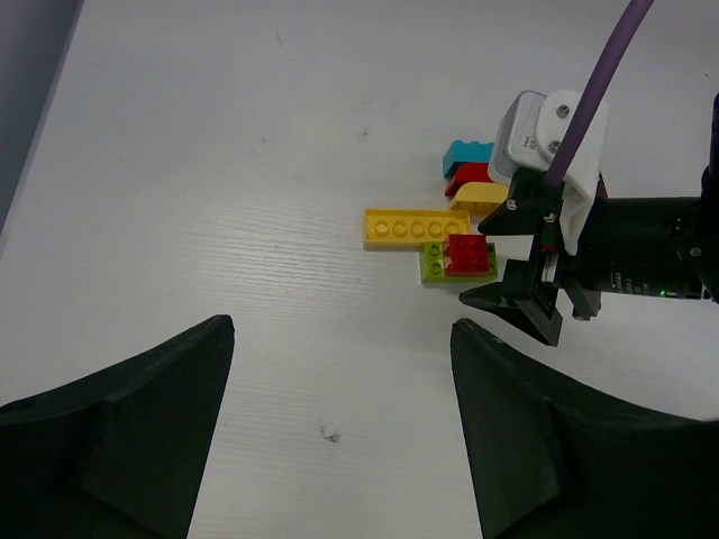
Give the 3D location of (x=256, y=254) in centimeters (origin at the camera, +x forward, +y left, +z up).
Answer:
(37.4, 8.3, 1.9)

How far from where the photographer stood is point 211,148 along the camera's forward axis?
39.6 centimetres

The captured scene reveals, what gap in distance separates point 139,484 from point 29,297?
340 millimetres

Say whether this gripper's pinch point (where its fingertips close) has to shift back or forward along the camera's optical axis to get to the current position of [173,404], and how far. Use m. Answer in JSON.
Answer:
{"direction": "back", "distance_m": 0.047}

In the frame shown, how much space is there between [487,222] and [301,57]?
0.818ft

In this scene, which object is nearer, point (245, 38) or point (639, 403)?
point (639, 403)

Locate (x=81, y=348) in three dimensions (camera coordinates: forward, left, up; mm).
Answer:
(341, 214, -57)

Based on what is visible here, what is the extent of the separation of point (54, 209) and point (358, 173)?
0.263m

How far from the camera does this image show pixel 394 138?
1.369 feet

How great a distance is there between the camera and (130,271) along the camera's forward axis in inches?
14.19

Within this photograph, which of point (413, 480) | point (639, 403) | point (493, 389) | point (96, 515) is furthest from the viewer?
point (639, 403)

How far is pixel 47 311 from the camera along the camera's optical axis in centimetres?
34.6

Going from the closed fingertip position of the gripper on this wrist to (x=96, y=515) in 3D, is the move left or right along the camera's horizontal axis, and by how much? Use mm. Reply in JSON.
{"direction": "left", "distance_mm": 39}

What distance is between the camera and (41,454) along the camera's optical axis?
60mm

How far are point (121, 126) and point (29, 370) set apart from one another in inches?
8.65

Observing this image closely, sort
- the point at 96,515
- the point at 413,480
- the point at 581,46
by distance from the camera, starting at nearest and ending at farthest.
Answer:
the point at 96,515
the point at 413,480
the point at 581,46

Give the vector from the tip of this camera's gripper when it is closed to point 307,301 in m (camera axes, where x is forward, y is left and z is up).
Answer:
(0.219, 0.034, -0.004)

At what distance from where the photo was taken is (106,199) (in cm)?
37.4

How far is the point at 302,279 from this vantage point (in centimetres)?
37.3

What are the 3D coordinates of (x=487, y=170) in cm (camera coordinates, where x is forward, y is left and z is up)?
(38.0, -11.5, 9.2)

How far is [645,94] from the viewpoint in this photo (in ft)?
1.516

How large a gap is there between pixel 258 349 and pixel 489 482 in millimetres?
273

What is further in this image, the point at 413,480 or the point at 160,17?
the point at 160,17

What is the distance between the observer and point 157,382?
0.094 metres

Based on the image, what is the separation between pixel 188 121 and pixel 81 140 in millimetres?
94

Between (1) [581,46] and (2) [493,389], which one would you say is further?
(1) [581,46]

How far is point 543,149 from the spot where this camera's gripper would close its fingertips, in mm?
121
